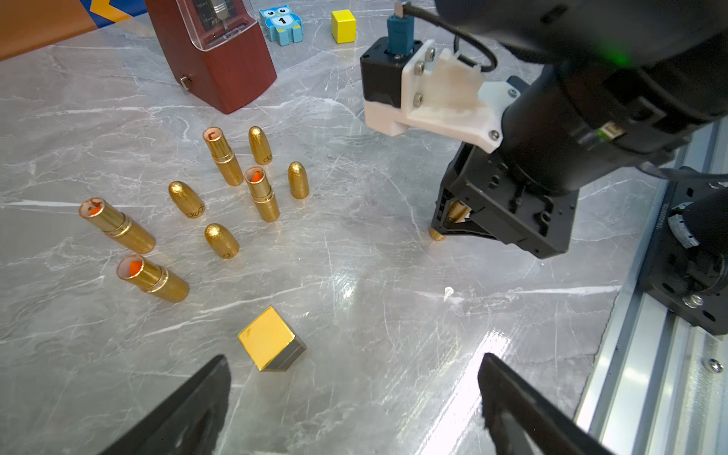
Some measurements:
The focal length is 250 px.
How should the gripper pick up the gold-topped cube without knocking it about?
Close the jaws gently on two opposite sides of the cube and lift it straight up.

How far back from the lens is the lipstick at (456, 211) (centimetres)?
~20.8 centimeters

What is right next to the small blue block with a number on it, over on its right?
A small yellow cube

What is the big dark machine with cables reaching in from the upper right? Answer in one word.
Robot

